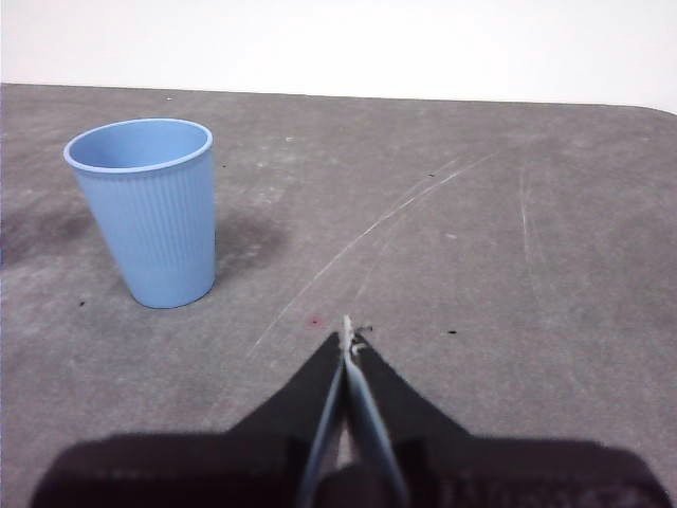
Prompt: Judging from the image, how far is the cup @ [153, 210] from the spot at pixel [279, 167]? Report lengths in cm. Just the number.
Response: 25.4

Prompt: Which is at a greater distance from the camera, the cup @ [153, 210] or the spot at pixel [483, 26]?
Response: spot at pixel [483, 26]

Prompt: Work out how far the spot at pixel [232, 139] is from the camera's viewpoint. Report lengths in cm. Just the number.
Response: 57.7

